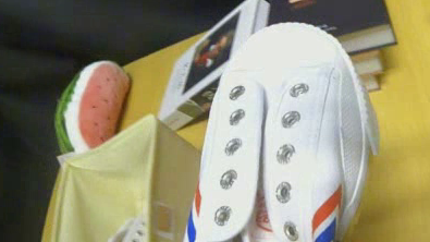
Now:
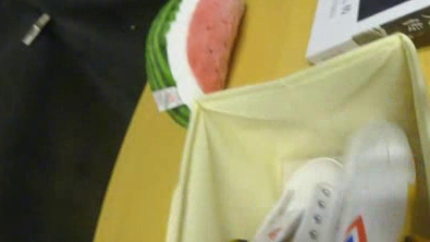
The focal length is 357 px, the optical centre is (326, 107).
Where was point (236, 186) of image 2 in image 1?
[98, 219]
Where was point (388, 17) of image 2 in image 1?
[195, 91]
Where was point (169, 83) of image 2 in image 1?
[69, 149]
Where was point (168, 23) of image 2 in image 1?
[66, 104]
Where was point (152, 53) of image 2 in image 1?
[58, 127]
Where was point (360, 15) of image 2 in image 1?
[184, 89]
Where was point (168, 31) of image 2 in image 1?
[66, 110]
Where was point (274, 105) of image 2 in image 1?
[104, 163]
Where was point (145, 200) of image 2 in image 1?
out of view
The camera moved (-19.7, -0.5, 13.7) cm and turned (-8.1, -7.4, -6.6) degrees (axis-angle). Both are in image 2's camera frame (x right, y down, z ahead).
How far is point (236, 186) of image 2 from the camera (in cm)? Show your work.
Match in image 1: (98, 219)
Lens distortion: too large to triangulate
Estimated depth ≈ 33.8 cm
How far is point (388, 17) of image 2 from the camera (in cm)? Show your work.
Match in image 1: (195, 91)
Lens distortion: too large to triangulate
Estimated depth ≈ 39.5 cm
